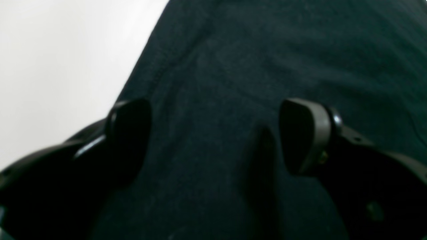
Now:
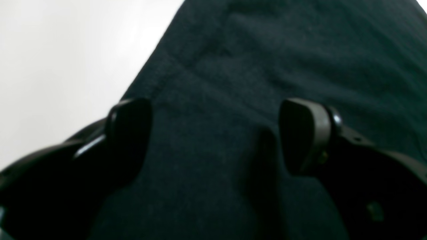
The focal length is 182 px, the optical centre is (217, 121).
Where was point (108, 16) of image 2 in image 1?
[103, 11]
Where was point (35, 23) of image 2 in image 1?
[37, 19]
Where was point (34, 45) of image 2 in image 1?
[37, 39]
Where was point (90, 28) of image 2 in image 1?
[87, 22]
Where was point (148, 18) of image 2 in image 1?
[140, 12]
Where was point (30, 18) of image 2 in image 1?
[32, 15]
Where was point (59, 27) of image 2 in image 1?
[59, 22]
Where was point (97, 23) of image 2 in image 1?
[93, 18]
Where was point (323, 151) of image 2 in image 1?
on the gripper
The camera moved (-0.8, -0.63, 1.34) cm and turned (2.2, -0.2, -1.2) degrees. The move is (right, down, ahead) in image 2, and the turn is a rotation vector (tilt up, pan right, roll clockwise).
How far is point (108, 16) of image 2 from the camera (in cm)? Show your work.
Match in image 1: (103, 11)
Lens distortion: small
Corrected for the turn = (103, 11) rotated by (-2.2, 0.2, 1.2) degrees = (109, 18)
Shift in y = 18 - 16 = 2 px, too small to triangulate
Estimated depth ~ 12.0 cm
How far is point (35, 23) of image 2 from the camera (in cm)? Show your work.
Match in image 1: (37, 19)
Lens distortion: too large to triangulate
Estimated depth ~ 11.0 cm
